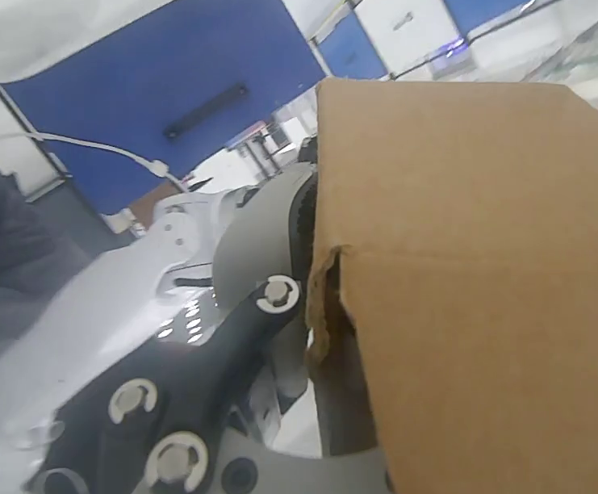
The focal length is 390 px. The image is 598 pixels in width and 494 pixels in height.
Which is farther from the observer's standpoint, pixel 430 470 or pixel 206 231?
pixel 206 231

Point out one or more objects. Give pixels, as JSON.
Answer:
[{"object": "carton", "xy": [550, 310]}]

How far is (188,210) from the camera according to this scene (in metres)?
0.39

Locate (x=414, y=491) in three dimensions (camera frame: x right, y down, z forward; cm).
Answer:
(1.6, 3.3, 5.4)

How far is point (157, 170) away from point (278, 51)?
0.852 ft

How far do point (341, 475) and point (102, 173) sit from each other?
0.57 m

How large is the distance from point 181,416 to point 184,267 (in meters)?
0.33

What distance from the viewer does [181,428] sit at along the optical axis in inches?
2.59

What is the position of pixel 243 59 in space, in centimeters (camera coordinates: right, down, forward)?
(-8.4, -27.9, 55.7)

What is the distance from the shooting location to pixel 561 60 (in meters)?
4.88

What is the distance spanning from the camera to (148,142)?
0.54m

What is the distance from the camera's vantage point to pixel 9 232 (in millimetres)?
714

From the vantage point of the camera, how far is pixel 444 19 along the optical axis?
335.2cm

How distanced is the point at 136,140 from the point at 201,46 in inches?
6.27

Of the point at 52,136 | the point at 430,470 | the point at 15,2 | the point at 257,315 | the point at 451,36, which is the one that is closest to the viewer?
the point at 430,470

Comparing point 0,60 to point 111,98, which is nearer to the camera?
point 0,60

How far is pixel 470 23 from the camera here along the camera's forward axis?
10.359 ft

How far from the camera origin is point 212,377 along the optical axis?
0.235 feet
